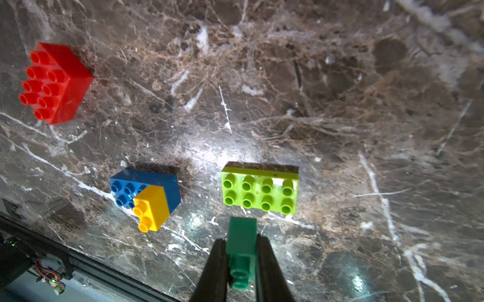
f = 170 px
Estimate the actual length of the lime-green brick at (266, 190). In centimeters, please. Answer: 6.1 centimetres
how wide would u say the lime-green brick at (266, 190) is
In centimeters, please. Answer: 3.2 centimetres
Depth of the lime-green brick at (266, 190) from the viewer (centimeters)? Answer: 13.5 centimetres
